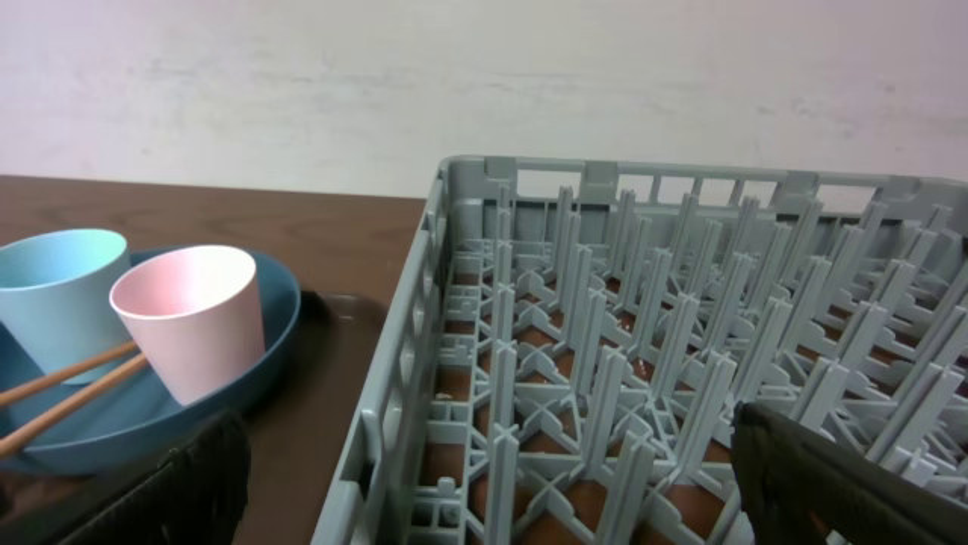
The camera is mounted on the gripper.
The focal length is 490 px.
### Give the straight-line distance between the blue plate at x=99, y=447 and the tool tip. (Unit: centimetres) No need to be exact.
24

